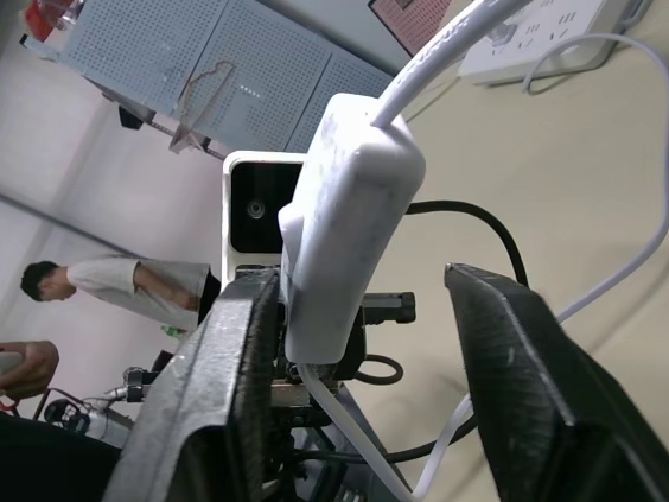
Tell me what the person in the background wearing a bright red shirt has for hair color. The person's shirt is light grey rather than bright red, and their hair is black.
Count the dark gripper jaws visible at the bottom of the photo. There are two dark gripper jaws.
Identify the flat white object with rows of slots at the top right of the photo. It is a power strip.
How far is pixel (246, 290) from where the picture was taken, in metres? ~0.078m
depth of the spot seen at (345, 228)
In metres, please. ~0.077m
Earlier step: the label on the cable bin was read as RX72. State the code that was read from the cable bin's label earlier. The code read from the cable bin's label was RX72.
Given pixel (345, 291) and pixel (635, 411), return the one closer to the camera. pixel (635, 411)
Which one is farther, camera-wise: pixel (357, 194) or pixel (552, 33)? pixel (552, 33)
